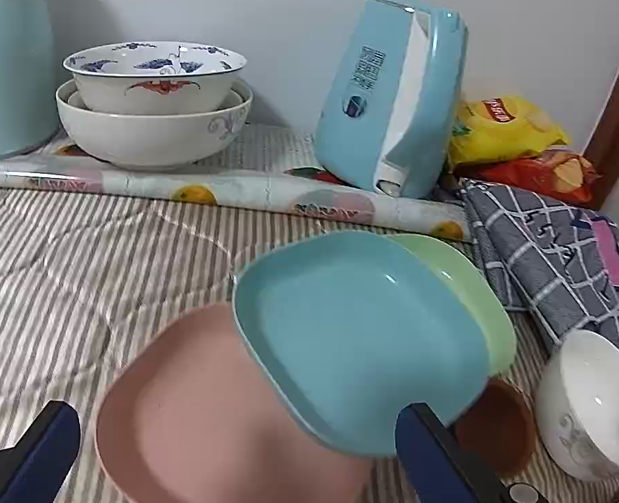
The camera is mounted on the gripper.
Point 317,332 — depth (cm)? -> 25.2cm.
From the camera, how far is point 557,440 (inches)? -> 9.3in.
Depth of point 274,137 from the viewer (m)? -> 0.502m.
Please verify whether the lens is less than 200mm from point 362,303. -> Nope.
